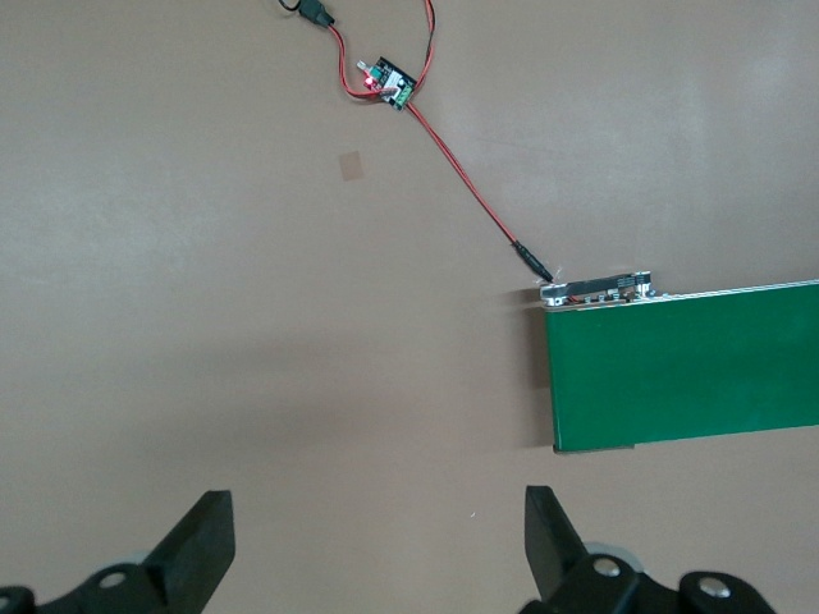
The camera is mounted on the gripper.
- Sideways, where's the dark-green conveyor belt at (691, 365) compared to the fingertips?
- Right 0.291 metres
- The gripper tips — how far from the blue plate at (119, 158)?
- No blue plate visible
